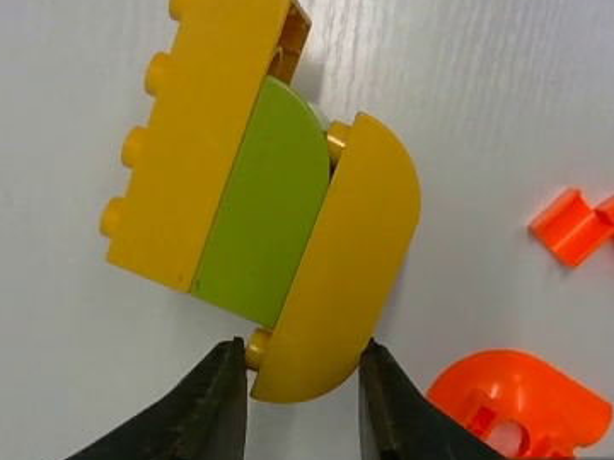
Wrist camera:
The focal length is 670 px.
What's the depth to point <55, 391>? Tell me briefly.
From the lens, point <55, 391> is about 204 mm away.
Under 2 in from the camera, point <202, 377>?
no
